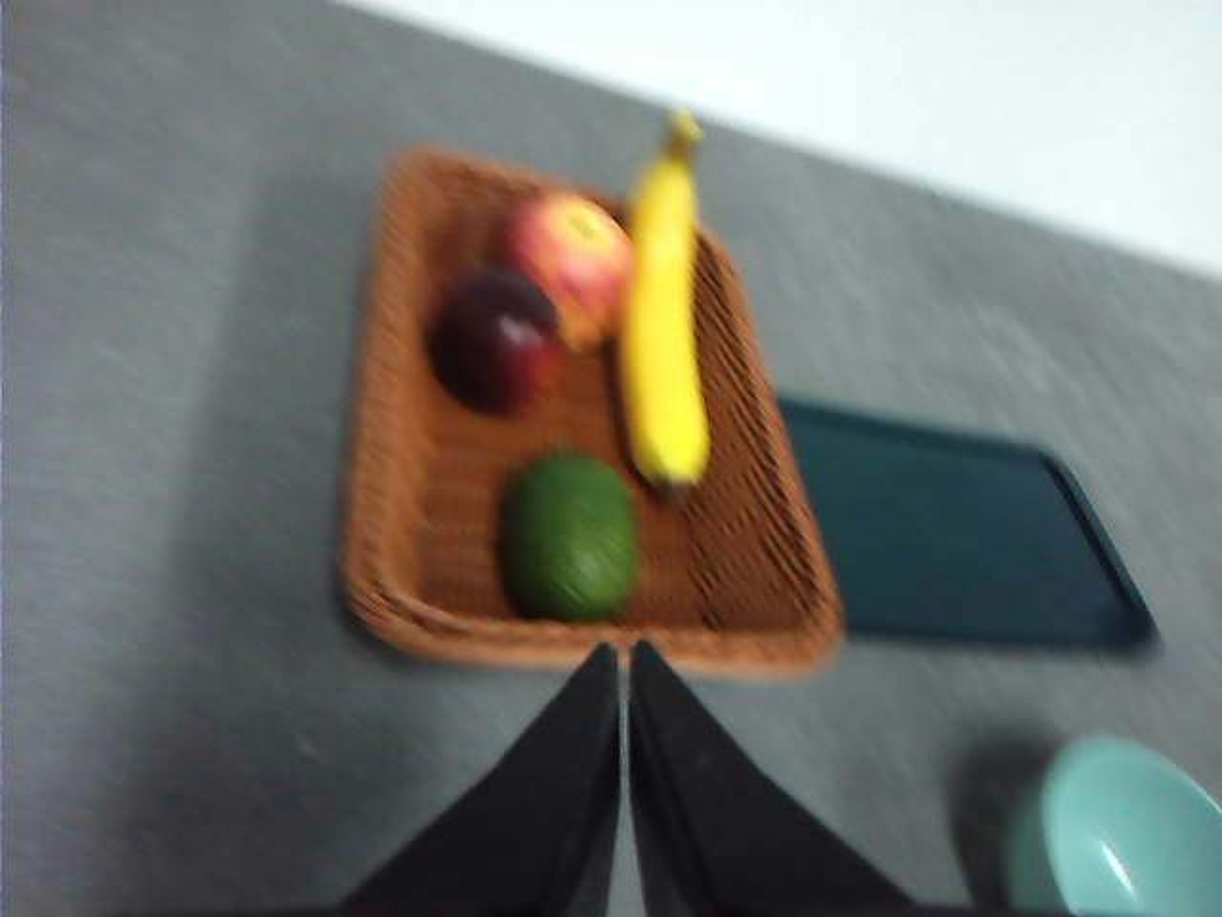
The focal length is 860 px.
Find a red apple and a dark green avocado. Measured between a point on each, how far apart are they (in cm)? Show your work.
Red apple: at (569, 258), depth ≈ 42.0 cm
Dark green avocado: at (569, 537), depth ≈ 33.0 cm
Difference across the image ≈ 12.7 cm
Depth difference = 42.0 - 33.0 = 9.0 cm
Straight-line distance = √(difference across the image² + depth difference²) = √(12.7² + 9.0²) = 15.6 cm
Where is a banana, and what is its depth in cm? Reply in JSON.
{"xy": [663, 308], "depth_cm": 45.0}
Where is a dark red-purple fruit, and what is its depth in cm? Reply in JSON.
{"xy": [493, 339], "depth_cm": 38.3}
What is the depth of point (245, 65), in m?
0.538
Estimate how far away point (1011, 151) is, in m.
0.841
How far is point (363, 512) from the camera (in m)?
0.302
